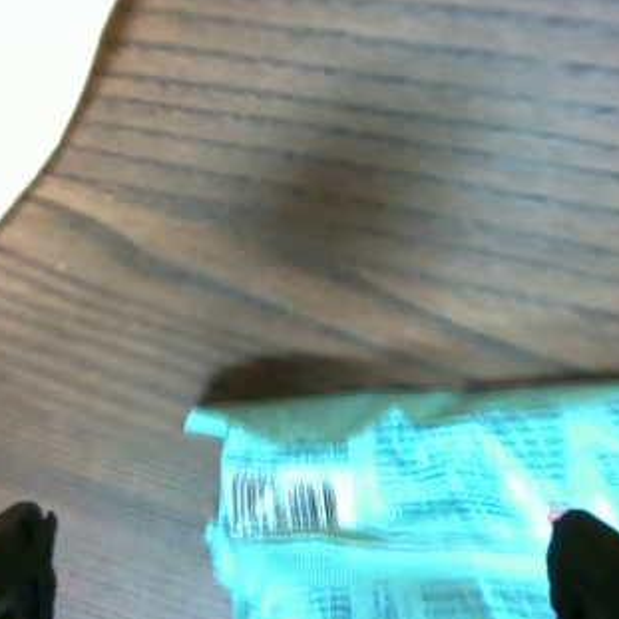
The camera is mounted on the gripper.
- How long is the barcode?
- about 0.9 inches
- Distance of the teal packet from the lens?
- about 5.2 inches
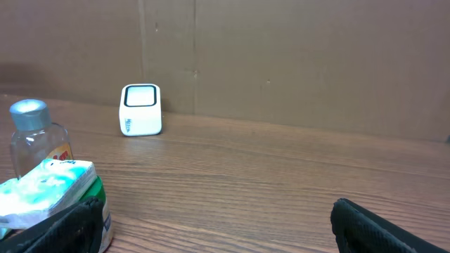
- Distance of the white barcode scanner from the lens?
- about 20.0 inches
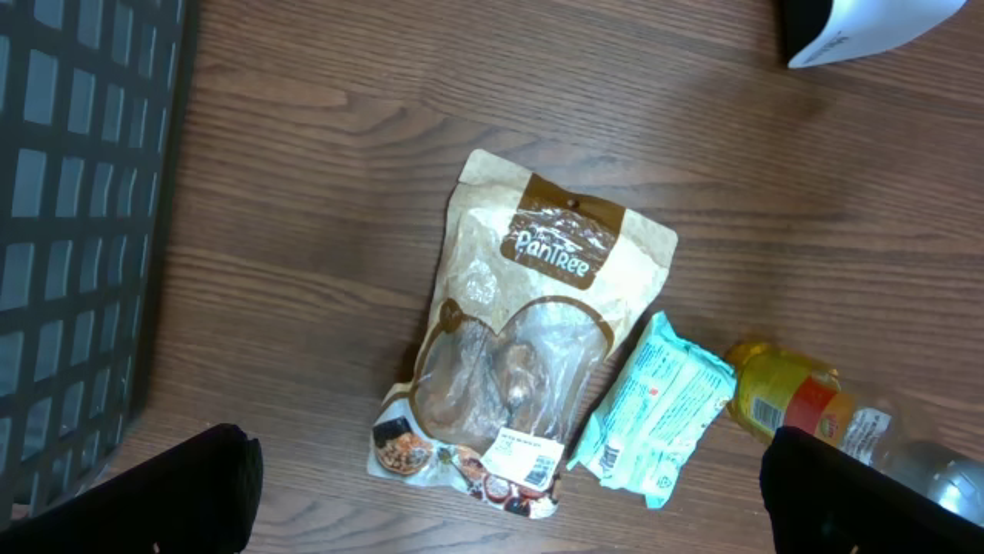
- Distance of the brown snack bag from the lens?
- about 13.3 inches
